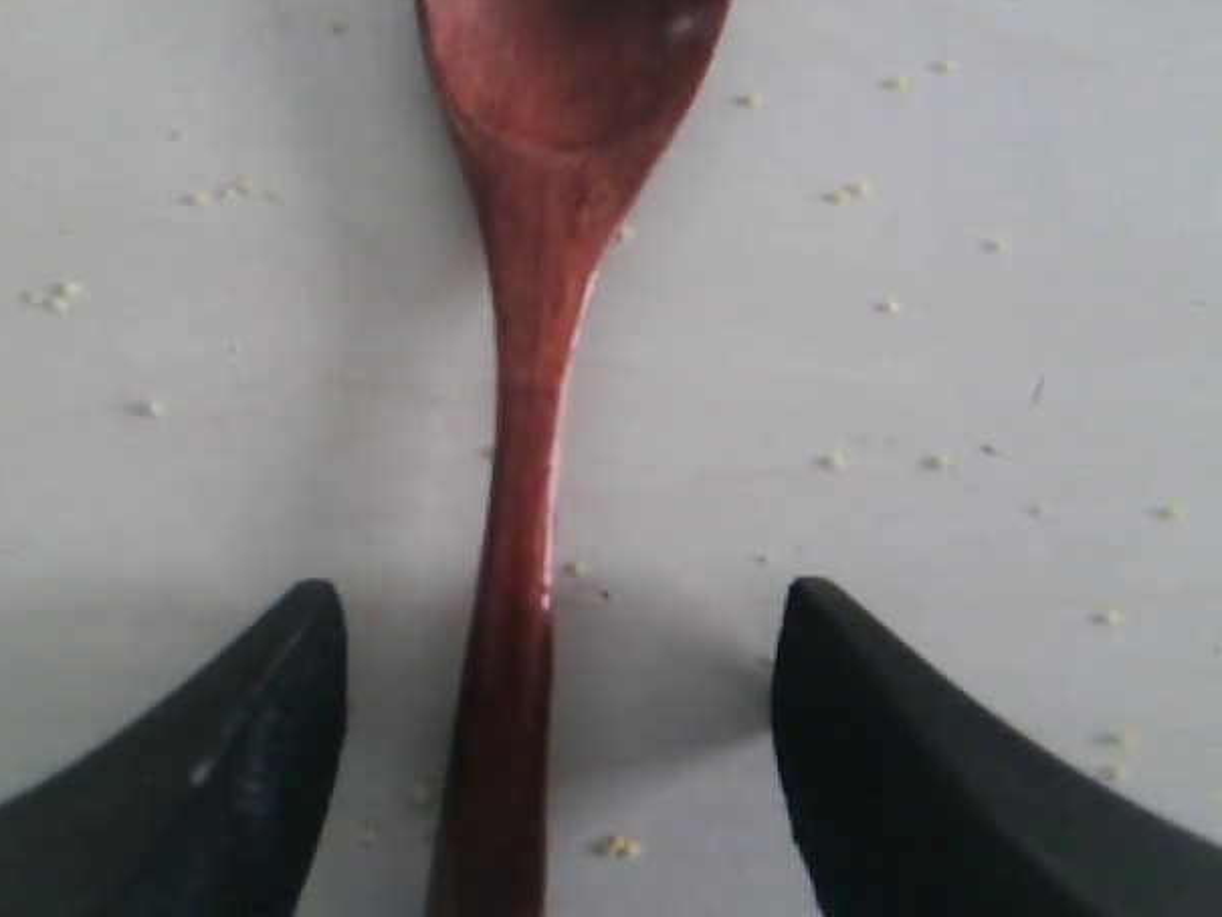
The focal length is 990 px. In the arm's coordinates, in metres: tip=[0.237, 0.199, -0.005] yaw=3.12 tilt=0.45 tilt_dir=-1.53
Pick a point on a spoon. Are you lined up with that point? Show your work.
Spoon: pixel (568, 53)
Going straight down, the gripper lands at: (566, 654)
Gap right in the image ≈ -0.002 m
Gap up in the image ≈ 0.072 m
Image right, in the arm's axes = (cos(yaw), sin(yaw)) = (cos(3.12), sin(3.12)) = (-1.000, 0.022)
Image up, in the arm's axes = (-sin(yaw), cos(yaw)) = (-0.022, -1.000)
Move = gap right * image right + gap up * image up = -0.002 * (-1.000, 0.022) + 0.072 * (-0.022, -1.000) = (0.000, -0.072) m
Target = tip + move = (0.237, 0.199) + (0.000, -0.072) = (0.237, 0.127) m
Distance to move = sqrt(0.000^2 + (-0.072)^2) = 0.072 m
Lined up (within 0.02 m)? 0.072 >= 0.02, so no
